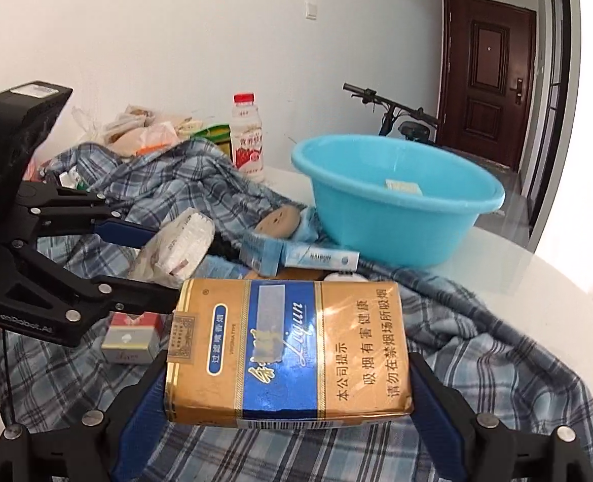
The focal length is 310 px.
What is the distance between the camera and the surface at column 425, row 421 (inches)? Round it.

The surface at column 425, row 421 sits 3 inches from the camera.

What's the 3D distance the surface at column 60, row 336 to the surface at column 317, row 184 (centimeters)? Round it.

As the crow flies, the surface at column 60, row 336 to the surface at column 317, row 184 is 33 centimeters.

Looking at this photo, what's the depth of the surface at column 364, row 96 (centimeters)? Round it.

From where the picture was taken, the surface at column 364, row 96 is about 131 centimeters away.

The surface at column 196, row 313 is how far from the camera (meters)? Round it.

The depth of the surface at column 196, row 313 is 0.11 meters.

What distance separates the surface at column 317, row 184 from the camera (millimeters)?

The depth of the surface at column 317, row 184 is 390 millimeters.

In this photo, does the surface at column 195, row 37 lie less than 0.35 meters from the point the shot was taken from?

No.

